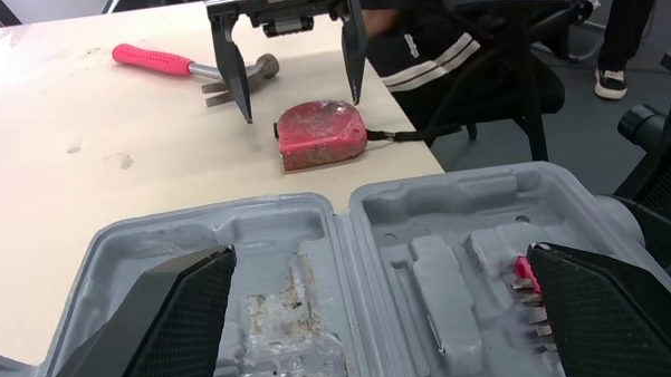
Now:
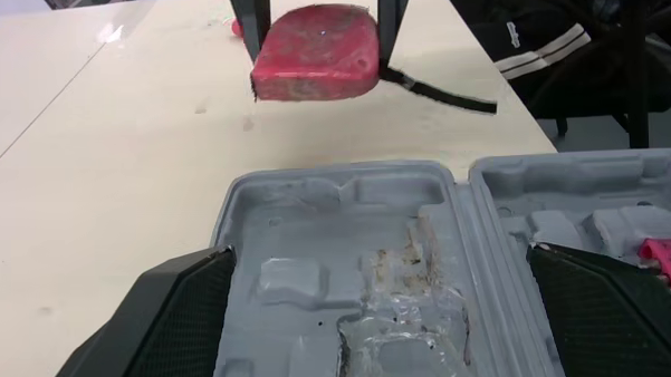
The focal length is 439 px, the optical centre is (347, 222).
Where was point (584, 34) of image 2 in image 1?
[473, 41]
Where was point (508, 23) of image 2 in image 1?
[406, 35]
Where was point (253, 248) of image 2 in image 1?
hidden
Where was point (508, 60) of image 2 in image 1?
[409, 70]
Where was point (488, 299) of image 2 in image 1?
[366, 342]
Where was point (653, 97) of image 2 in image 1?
[544, 99]
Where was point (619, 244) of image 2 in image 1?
[495, 265]
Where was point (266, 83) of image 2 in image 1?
moved
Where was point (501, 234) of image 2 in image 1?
[379, 267]
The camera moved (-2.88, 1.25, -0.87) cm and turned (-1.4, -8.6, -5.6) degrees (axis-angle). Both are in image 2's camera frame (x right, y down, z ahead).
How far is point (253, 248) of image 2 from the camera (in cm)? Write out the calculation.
Match in image 1: hidden, so can't triangulate
Depth ≈ 23.3 cm
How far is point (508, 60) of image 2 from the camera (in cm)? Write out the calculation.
Match in image 1: (409, 70)
Lens distortion: small
With the camera's turn undone = (409, 70) rotated by (1.4, 8.6, 5.6) degrees = (495, 63)
Parallax in x = 495 - 508 = -13 px
Pixels from centre = 495 - 347 = 148 px
Depth = (focal length * move right - pixels from centre * move ahead) / parallax = (439 * (-2.88) - 148 * (-0.87)) / (-13) = (-1264.32 - (-128.76)) / (-13) = -1135.56 / (-13) = 87.4 cm
